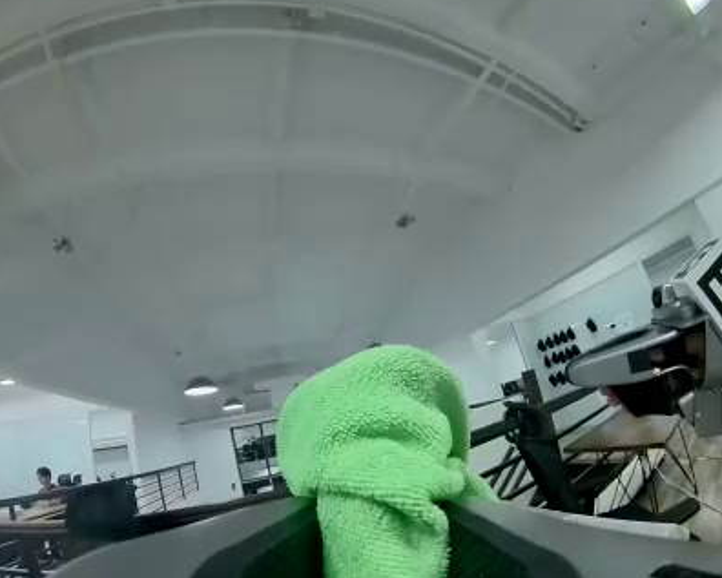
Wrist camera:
Measured from the camera, the closer of point (558, 225) and point (511, 199) is point (558, 225).
The depth at point (598, 314) is 3.56 metres.
Point (285, 115) lies at roughly 2.24 metres from the camera.
Point (586, 210) lies at roughly 2.38 metres from the camera.
Point (471, 183) has a depth from the camera of 3.12 metres.
